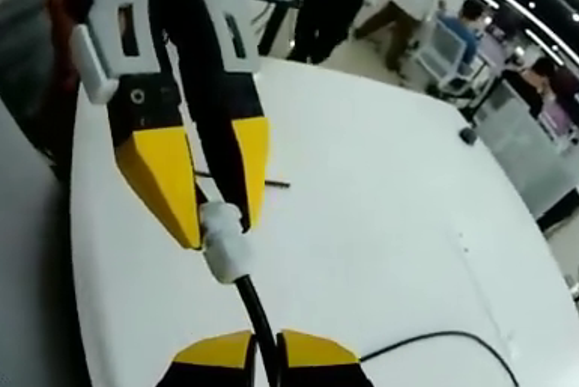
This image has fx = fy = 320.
distance camera to the gland seen at x=221, y=241 (millimetres) = 124
the gland seen at x=221, y=241 size along longest axis (millimetres) = 33
the gland seen at x=221, y=241 span across (millimetres) = 18
